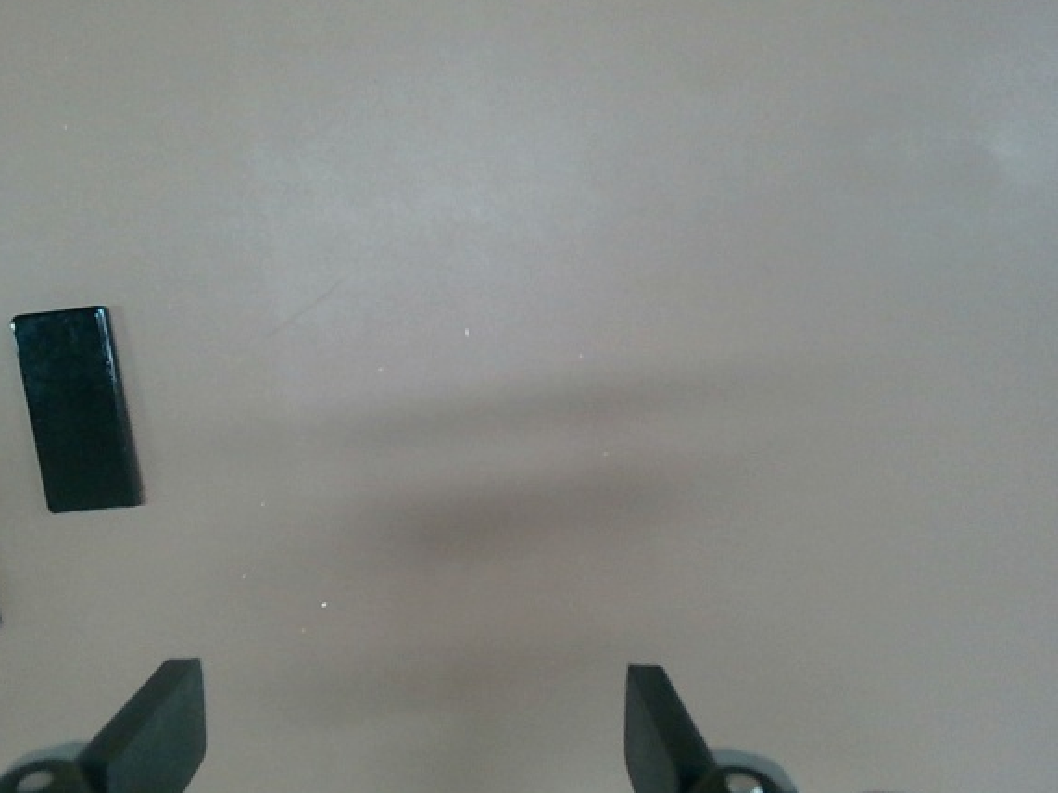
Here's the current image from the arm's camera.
<question>need width of the glossy black phone at (80, 421)
Roughly is fine. Use a full sentence.</question>
<answer>The width across the glossy black phone at (80, 421) works out to 76 mm.</answer>
<question>Camera-to-glossy black phone at (80, 421) range? Roughly is fine. Use a full sentence.</question>
<answer>Measured from the camera, the glossy black phone at (80, 421) is 557 mm away.</answer>
<question>What is the maximum extent of the glossy black phone at (80, 421)? Roughly is fine. Use a full sentence.</question>
<answer>Based on the photo, the length of the glossy black phone at (80, 421) is estimated at 156 mm.</answer>
